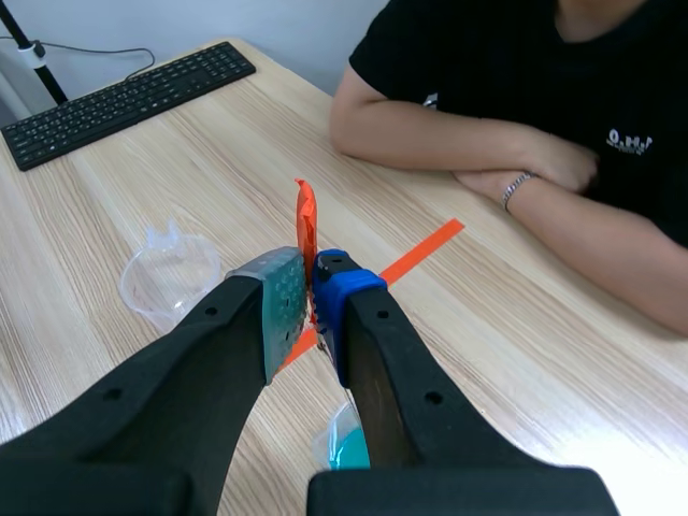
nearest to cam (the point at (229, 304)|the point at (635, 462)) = point at (229, 304)
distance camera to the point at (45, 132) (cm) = 67.2
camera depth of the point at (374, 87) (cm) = 53.6
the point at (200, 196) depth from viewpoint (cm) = 58.9
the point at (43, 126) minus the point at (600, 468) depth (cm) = 32.0
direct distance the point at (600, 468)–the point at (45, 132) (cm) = 86.6
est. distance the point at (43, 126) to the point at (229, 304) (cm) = 79.3
